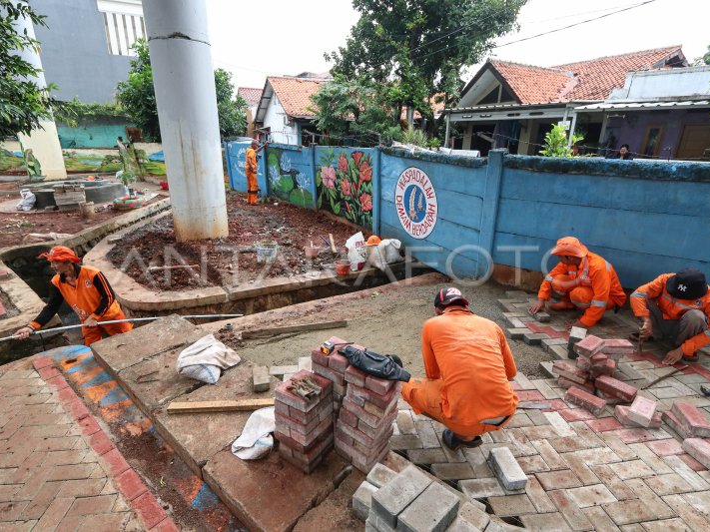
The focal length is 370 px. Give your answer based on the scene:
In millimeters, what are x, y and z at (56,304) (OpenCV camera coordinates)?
(-3262, 426, 3938)

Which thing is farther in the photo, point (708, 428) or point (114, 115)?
point (114, 115)

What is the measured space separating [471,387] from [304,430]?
106 cm

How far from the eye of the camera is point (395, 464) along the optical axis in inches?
90.0

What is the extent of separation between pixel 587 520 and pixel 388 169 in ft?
19.2

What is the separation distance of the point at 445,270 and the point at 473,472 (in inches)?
153

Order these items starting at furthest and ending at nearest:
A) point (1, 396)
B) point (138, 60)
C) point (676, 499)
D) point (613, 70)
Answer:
point (138, 60)
point (613, 70)
point (1, 396)
point (676, 499)

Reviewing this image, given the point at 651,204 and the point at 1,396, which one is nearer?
the point at 1,396

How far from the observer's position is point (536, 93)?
14.8 m

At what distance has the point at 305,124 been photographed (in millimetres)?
21395

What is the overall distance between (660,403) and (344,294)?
373cm

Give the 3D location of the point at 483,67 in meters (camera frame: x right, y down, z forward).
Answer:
(5.25, -8.12, 15.03)

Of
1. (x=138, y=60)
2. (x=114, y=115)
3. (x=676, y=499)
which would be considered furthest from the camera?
(x=114, y=115)

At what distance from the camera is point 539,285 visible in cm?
501

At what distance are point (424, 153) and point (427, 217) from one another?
1031mm

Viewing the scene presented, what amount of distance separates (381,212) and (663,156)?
37.1ft

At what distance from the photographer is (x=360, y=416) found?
2075mm

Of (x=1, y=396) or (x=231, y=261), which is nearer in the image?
(x=1, y=396)

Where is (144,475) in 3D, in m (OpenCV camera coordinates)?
(-1.36, 1.35, 2.34)

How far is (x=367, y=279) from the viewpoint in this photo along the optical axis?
6.47 m

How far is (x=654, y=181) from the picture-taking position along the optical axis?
3.98 metres

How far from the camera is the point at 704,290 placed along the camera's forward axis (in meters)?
3.36

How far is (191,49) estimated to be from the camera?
250 inches
